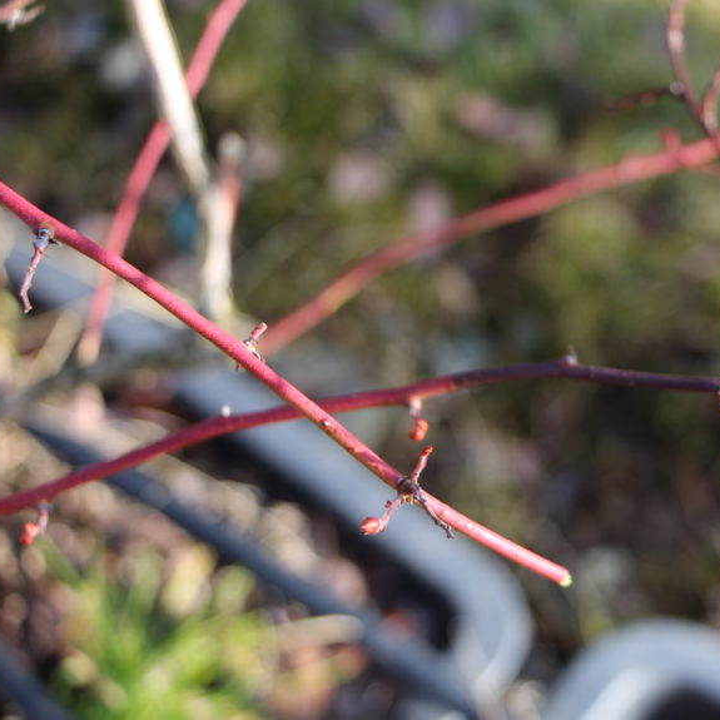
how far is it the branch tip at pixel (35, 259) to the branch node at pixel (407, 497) 8.1 cm
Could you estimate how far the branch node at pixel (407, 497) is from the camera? 31.5 cm
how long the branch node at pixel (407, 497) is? 1.9 cm
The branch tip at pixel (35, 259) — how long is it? 1.7 cm
